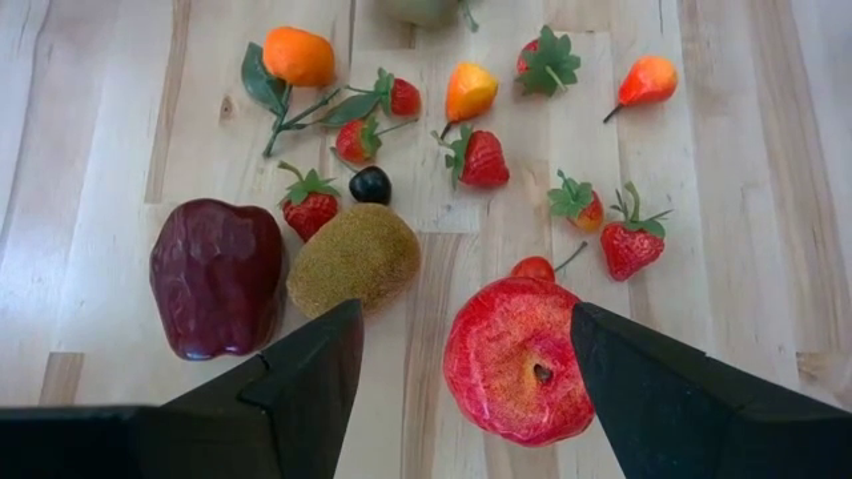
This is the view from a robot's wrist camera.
(1) From the gripper's fingertips, what is the position of the dark red apple, in cm? Axes: x right, y up, z backward.
Solution: (-11.3, 0.3, -9.8)
(2) With x right, y up, z backward as the camera axes, give the position of the brown kiwi relative to the gripper's fingertips in cm.
Solution: (-4.7, 1.2, -10.2)
